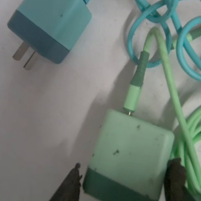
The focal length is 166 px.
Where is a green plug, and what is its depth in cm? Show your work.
Location: (130, 149)
Edge pixels: (93, 153), (163, 178)
Span in pixels = √((163 - 93)² + (178 - 153)²) = 74 px
Real span ≈ 3.9 cm
Depth = focal length · real span / span in pixels = 166 · 3.9 / 74 = 8.7 cm
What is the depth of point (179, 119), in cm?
8.5
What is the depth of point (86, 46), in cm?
13.2
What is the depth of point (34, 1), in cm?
11.6
